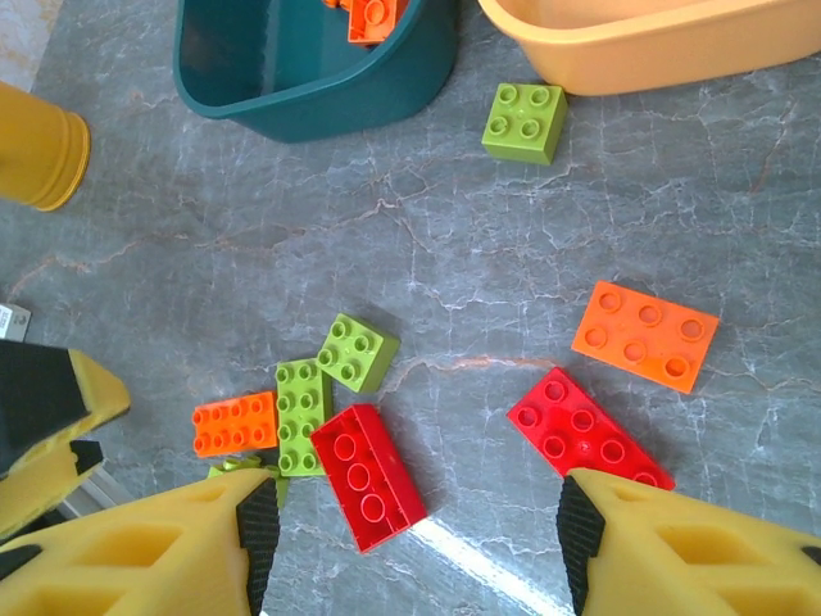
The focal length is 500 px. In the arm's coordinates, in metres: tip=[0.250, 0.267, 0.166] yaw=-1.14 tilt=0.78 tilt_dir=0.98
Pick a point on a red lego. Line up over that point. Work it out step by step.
Red lego: at (571, 430)
Going straight down, the gripper lands at: (561, 443)
Offset right in the picture: about 0.004 m
Offset up in the picture: about 0.005 m
Picture right, in the arm's axes = (cos(yaw), sin(yaw)) = (cos(-1.14), sin(-1.14)) = (0.418, -0.909)
Picture up, in the arm's axes = (-sin(yaw), cos(yaw)) = (0.909, 0.418)
Move = offset right * picture right + offset up * picture up = 0.004 * (0.418, -0.909) + 0.005 * (0.909, 0.418) = (0.006, -0.002) m
Target = tip + move = (0.250, 0.267) + (0.006, -0.002) = (0.256, 0.265) m
Distance to move = sqrt(0.006^2 + (-0.002)^2) = 0.006 m
Lined up before moving (within 0.02 m)? 0.006 < 0.02, so yes
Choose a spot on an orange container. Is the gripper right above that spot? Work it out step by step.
Orange container: at (594, 48)
Going straight down, the gripper lands at: (561, 443)
Offset right in the picture: about 0.029 m
Offset up in the picture: about 0.146 m
Picture right, in the arm's axes = (cos(yaw), sin(yaw)) = (cos(-1.14), sin(-1.14)) = (0.418, -0.909)
Picture up, in the arm's axes = (-sin(yaw), cos(yaw)) = (0.909, 0.418)
Move = offset right * picture right + offset up * picture up = 0.029 * (0.418, -0.909) + 0.146 * (0.909, 0.418) = (0.145, 0.035) m
Target = tip + move = (0.250, 0.267) + (0.145, 0.035) = (0.395, 0.302) m
Distance to move = sqrt(0.145^2 + 0.035^2) = 0.149 m
Lined up (within 0.02 m)? 0.149 >= 0.02, so no
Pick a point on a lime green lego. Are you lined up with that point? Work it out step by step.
Lime green lego: at (529, 114)
Going straight down, the gripper lands at: (561, 443)
Offset right in the picture: about -0.006 m
Offset up in the picture: about 0.149 m
Picture right, in the arm's axes = (cos(yaw), sin(yaw)) = (cos(-1.14), sin(-1.14)) = (0.418, -0.909)
Picture up, in the arm's axes = (-sin(yaw), cos(yaw)) = (0.909, 0.418)
Move = offset right * picture right + offset up * picture up = -0.006 * (0.418, -0.909) + 0.149 * (0.909, 0.418) = (0.133, 0.068) m
Target = tip + move = (0.250, 0.267) + (0.133, 0.068) = (0.383, 0.335) m
Distance to move = sqrt(0.133^2 + 0.068^2) = 0.149 m
Lined up (within 0.02 m)? 0.149 >= 0.02, so no
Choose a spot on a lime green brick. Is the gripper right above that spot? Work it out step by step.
Lime green brick: at (303, 385)
Going straight down, the gripper lands at: (561, 443)
Offset right in the picture: about -0.143 m
Offset up in the picture: about 0.025 m
Picture right, in the arm's axes = (cos(yaw), sin(yaw)) = (cos(-1.14), sin(-1.14)) = (0.418, -0.909)
Picture up, in the arm's axes = (-sin(yaw), cos(yaw)) = (0.909, 0.418)
Move = offset right * picture right + offset up * picture up = -0.143 * (0.418, -0.909) + 0.025 * (0.909, 0.418) = (-0.037, 0.140) m
Target = tip + move = (0.250, 0.267) + (-0.037, 0.140) = (0.213, 0.407) m
Distance to move = sqrt((-0.037)^2 + 0.140^2) = 0.145 m
Lined up (within 0.02 m)? 0.145 >= 0.02, so no
